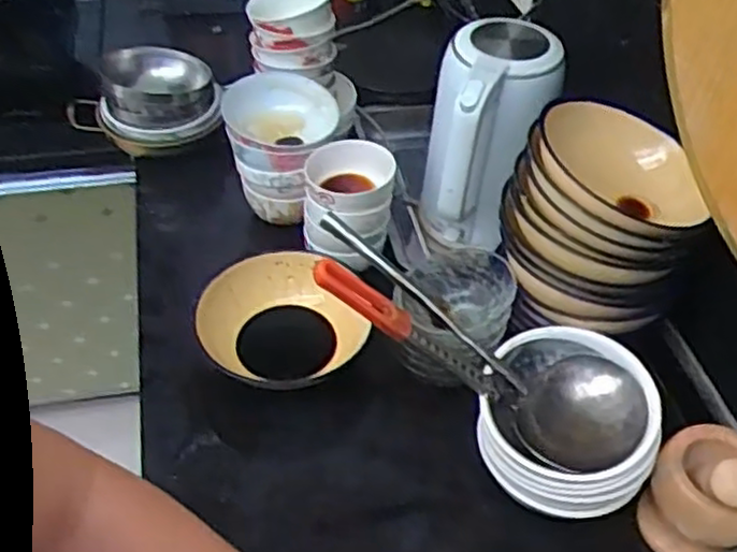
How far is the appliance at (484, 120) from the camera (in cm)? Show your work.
Endpoints: (514, 17), (468, 246)
Physical span ≈ 28.2 cm
Span in the image = sqrt((514 - 468)^2 + (246 - 17)^2) = 234 px
Focal length ≈ 780 px
Depth = focal length * physical span / span in the image = 780 * 28.2 / 234 = 94.0 cm
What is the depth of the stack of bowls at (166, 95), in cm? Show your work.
Endpoints: (96, 104), (220, 104)
Physical span ≈ 17.4 cm
Span in the image = 220 - 96 = 124 px
Depth = focal length * physical span / span in the image = 780 * 17.4 / 124 = 109.5 cm
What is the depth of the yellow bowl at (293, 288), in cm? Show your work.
Endpoints: (193, 324), (371, 324)
Physical span ≈ 20.1 cm
Span in the image = 371 - 193 = 178 px
Depth = focal length * physical span / span in the image = 780 * 20.1 / 178 = 88.1 cm
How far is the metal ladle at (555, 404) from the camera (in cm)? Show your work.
Endpoints: (322, 225), (644, 397)
Physical span ≈ 35.3 cm
Span in the image = sqrt((644 - 322)^2 + (397 - 225)^2) = 365 px
Depth = focal length * physical span / span in the image = 780 * 35.3 / 365 = 75.4 cm
